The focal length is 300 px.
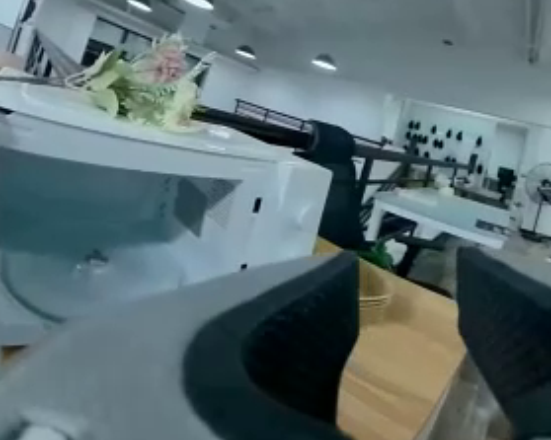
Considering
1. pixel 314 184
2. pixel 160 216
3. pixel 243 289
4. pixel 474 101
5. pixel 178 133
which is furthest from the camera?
pixel 474 101

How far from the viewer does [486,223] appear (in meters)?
1.431

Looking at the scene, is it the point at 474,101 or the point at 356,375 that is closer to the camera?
the point at 356,375

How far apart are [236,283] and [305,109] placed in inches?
208.91

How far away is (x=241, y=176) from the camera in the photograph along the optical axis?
1.390ft

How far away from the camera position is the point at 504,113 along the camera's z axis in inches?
129.54

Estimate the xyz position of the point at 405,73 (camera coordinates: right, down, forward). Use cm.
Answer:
(196.8, -229.3, 404.8)

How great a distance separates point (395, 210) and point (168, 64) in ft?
4.882

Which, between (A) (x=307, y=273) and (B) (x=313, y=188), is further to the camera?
(B) (x=313, y=188)

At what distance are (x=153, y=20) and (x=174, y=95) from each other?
6.409 meters

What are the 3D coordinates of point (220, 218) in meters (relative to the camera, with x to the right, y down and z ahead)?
(-0.079, -0.002, 0.474)

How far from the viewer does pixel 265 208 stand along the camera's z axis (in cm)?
46.4

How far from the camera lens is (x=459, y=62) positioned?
139.65 inches

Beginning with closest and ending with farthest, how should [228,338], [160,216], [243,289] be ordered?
1. [228,338]
2. [243,289]
3. [160,216]

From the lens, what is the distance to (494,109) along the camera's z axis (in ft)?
11.025

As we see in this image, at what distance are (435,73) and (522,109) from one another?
5.071 feet

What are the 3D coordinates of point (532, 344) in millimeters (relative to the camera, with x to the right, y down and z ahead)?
(62, 41, 64)

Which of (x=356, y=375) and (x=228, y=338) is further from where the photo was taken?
(x=356, y=375)

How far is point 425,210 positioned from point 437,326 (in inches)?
48.67

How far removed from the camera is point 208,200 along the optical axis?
497mm

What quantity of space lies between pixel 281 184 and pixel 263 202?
3.9cm

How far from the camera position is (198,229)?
521 millimetres

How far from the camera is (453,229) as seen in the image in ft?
4.495
